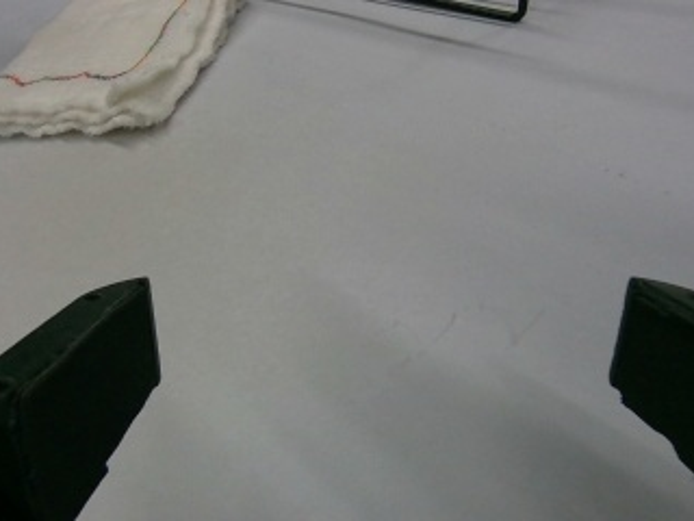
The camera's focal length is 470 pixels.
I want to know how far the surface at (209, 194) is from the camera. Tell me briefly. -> Its depth is about 20.2 centimetres.
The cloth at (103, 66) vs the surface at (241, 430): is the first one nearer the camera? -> No
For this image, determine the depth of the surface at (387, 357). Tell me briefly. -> Estimated at 14.0 centimetres.
